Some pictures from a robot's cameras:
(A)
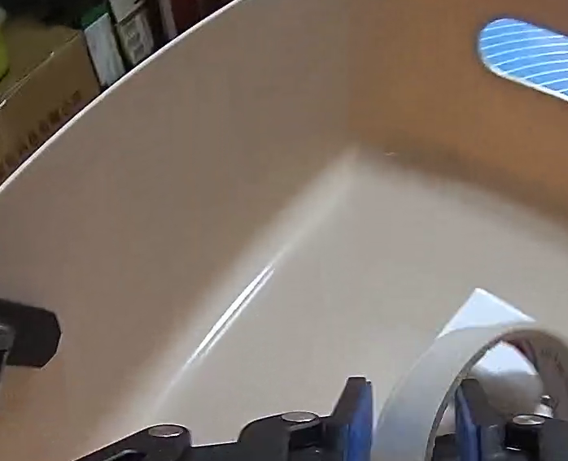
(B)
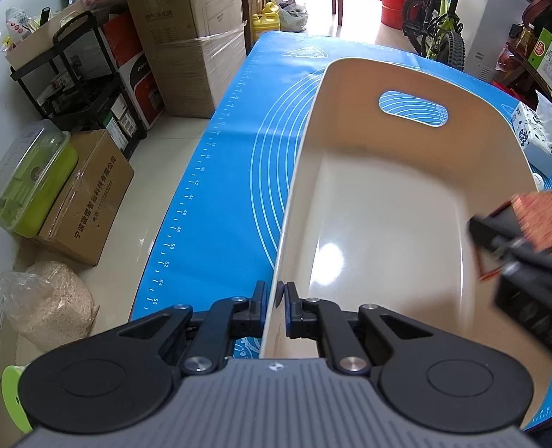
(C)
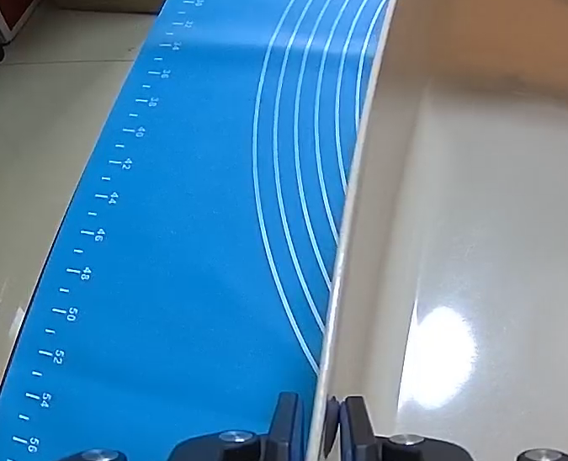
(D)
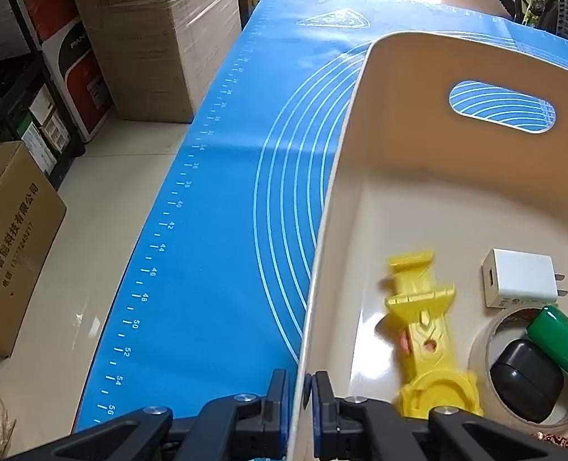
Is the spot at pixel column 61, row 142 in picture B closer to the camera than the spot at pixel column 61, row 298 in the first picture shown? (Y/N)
N
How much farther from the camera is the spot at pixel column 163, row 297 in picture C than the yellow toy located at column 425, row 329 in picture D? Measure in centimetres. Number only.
4.2
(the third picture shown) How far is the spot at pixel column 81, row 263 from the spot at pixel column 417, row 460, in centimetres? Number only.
20.6
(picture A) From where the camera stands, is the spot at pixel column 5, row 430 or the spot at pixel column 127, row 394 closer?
spot at pixel column 5, row 430
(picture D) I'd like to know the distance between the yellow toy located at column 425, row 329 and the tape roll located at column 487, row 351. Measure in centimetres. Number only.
3.8
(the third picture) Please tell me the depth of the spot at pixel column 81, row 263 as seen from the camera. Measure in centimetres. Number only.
27.0
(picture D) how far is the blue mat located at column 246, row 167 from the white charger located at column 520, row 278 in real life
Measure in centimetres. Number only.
21.5
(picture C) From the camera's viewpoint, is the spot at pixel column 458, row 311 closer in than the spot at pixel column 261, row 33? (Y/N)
Y
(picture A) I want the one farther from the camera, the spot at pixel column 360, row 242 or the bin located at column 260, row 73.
spot at pixel column 360, row 242
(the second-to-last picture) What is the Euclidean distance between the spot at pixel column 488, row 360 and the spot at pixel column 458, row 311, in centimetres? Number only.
2.4
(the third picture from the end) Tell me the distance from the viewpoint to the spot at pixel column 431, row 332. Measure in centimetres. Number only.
6.7
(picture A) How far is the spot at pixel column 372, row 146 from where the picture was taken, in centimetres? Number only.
30.4
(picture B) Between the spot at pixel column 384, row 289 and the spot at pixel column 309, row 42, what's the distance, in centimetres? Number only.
47.6
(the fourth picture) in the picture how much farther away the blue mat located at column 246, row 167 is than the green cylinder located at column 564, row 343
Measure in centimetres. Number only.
13.0
